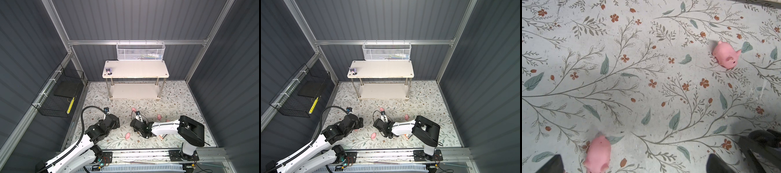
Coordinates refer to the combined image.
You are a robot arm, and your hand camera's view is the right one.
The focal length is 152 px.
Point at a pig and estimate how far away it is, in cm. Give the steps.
Pixel: (597, 157)
Endpoints: (586, 153), (610, 159)
Size in pixels = √((610 − 586)² + (159 − 153)²) = 25 px
True size ≈ 3.1 cm
Distance from the camera = focal length × true size / size in pixels = 152 × 3.1 / 25 = 18.8 cm
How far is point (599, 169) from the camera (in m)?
0.19
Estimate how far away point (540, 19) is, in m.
0.27
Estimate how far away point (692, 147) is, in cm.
23.3
